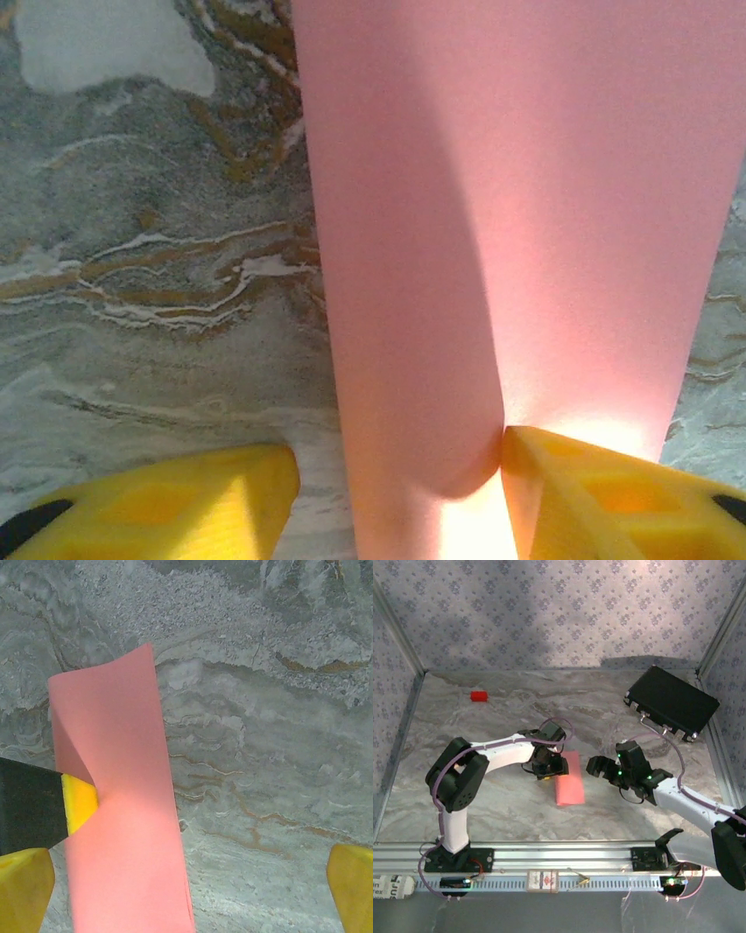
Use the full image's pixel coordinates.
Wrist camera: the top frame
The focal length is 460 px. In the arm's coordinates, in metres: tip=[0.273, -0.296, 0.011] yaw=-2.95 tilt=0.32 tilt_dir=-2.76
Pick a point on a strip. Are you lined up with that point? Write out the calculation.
Strip: pixel (514, 211)
Where the gripper would land: (385, 453)
Error right in the image ≈ 0.025 m
Error up in the image ≈ 0.048 m
Image right, in the arm's axes = (cos(yaw), sin(yaw)) = (cos(-2.95), sin(-2.95)) = (-0.982, -0.190)
Image up, in the arm's axes = (-sin(yaw), cos(yaw)) = (0.190, -0.982)
Move = error right × image right + error up × image up = 0.025 × (-0.982, -0.190) + 0.048 × (0.190, -0.982) = (-0.015, -0.052) m
Target = tip + move = (0.273, -0.296) + (-0.015, -0.052) = (0.258, -0.348) m
Distance to move = √((-0.015)² + (-0.052)²) = 0.054 m
Lined up (within 0.02 m)? 0.054 ≥ 0.02, so no
